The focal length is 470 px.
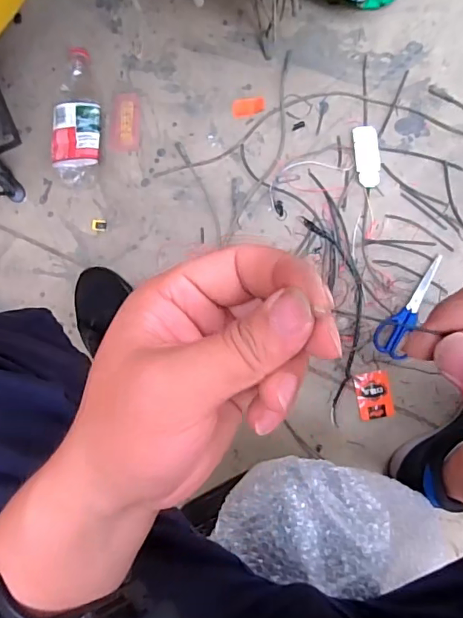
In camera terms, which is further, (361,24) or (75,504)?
(361,24)

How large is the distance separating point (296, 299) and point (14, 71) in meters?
0.812

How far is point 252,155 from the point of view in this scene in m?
0.731

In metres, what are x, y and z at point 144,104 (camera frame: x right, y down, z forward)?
(-0.137, -0.322, 0.737)

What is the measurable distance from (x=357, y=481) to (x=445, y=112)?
21.99 inches

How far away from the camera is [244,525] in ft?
1.622

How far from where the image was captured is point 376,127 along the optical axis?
720 mm

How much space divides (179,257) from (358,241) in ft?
0.916

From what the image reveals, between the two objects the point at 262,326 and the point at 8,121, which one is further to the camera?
the point at 8,121

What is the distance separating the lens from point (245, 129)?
2.398 ft

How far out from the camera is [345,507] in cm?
50.5

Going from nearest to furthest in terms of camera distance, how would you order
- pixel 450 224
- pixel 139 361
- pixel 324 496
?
pixel 139 361 → pixel 324 496 → pixel 450 224

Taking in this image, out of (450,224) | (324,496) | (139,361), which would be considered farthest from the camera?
(450,224)

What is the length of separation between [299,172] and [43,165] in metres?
0.408

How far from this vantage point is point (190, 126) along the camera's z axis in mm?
736

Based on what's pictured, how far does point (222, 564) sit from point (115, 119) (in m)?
0.652

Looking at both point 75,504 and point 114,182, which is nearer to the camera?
point 75,504

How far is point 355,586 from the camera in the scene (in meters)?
0.464

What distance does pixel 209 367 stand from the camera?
0.156 metres

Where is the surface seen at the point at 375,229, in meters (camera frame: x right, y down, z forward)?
(0.222, -0.122, 0.718)

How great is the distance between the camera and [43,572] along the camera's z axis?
0.184m

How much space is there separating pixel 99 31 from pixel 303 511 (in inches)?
30.08

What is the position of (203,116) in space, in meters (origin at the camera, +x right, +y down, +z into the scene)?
(-0.044, -0.303, 0.735)
